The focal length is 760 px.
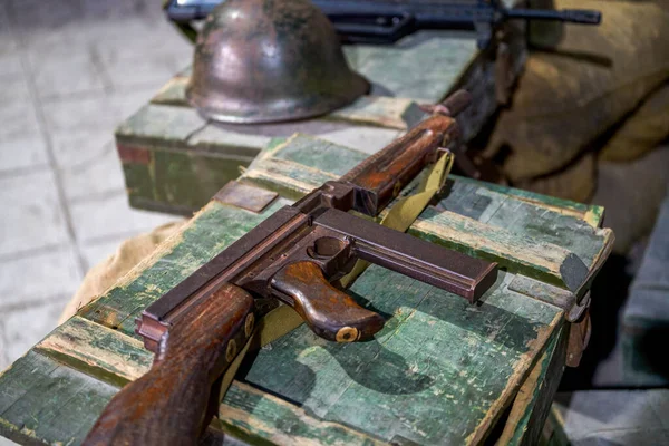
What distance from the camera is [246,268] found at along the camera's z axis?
121 cm

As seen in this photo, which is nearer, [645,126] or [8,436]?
[8,436]

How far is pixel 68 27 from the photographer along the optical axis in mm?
5113

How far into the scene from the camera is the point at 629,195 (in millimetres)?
3770

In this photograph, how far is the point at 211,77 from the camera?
7.12 ft

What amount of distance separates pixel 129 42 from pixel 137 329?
13.7 feet

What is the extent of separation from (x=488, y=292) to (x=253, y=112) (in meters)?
1.02

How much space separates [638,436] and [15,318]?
2317mm

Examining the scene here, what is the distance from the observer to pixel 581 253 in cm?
149

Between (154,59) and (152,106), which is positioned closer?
(152,106)

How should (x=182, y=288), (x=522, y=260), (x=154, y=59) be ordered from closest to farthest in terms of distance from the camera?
(x=182, y=288) < (x=522, y=260) < (x=154, y=59)

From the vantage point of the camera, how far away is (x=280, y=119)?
216cm

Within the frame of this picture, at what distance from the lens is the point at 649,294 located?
2.77 metres

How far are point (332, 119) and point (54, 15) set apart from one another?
3787 millimetres

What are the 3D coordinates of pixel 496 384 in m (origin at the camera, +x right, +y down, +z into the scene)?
(0.25, 0.25, 1.18)

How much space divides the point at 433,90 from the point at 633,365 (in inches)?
49.5

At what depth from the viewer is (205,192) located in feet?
7.27

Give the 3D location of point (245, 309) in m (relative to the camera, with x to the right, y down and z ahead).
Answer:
(-0.13, 0.13, 1.15)

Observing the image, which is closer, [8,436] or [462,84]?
[8,436]

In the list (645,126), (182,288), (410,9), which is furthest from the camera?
(645,126)

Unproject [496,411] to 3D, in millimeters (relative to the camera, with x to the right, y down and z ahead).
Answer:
(242, 282, 1136)

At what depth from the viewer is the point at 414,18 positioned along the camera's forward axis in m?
2.76

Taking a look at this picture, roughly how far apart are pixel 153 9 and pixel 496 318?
467cm
